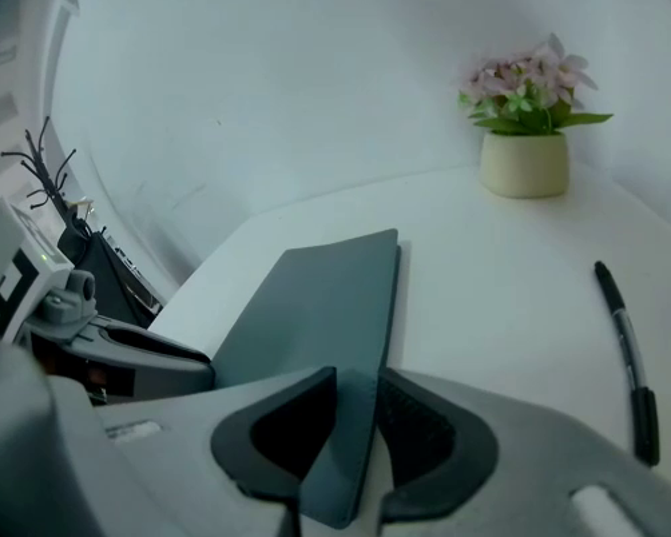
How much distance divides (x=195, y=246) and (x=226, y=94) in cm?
62.8

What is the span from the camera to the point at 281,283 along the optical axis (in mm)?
207

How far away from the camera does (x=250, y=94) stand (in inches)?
13.43

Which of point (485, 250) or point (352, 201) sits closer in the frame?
point (485, 250)

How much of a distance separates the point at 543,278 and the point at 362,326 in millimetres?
148

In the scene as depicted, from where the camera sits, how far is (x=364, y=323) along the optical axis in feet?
0.459

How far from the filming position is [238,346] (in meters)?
0.166

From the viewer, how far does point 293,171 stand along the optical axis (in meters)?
0.441

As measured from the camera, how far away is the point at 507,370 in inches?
3.32

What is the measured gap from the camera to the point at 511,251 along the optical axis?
0.142m

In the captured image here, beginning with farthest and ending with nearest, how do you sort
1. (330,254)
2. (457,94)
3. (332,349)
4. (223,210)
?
(223,210) > (457,94) > (330,254) > (332,349)

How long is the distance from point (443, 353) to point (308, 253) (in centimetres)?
17.2

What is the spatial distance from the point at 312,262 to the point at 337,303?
7.1cm

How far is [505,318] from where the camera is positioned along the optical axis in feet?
0.347

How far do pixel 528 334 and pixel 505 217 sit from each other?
0.490 feet

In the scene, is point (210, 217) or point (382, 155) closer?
point (382, 155)

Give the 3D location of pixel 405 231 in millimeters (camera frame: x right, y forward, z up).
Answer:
(82, 224, 43)

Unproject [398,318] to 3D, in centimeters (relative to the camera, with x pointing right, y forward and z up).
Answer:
(4.7, 14.2, -3.8)

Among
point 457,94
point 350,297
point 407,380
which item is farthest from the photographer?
point 457,94

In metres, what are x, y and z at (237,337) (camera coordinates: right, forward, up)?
(-0.091, 0.174, -0.063)

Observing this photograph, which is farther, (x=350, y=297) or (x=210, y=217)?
(x=210, y=217)

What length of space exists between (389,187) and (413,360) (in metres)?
0.319

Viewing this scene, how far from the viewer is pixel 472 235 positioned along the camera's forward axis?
177 millimetres
